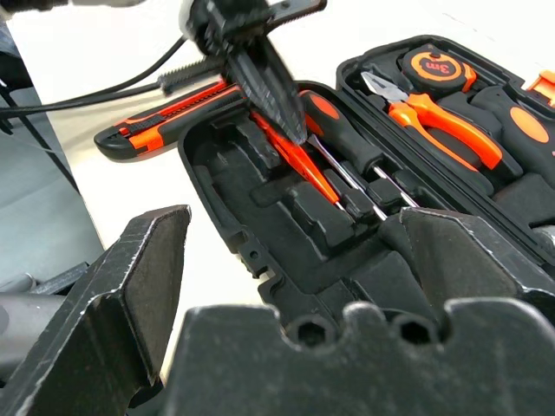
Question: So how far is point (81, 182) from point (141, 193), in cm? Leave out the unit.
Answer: 4.8

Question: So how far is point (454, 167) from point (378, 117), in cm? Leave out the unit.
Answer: 6.4

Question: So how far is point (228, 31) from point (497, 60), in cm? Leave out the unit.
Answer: 30.0

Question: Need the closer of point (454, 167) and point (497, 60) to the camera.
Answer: point (454, 167)

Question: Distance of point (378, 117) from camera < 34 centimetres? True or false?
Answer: true

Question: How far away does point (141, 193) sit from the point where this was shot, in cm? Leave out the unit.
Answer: 24.3

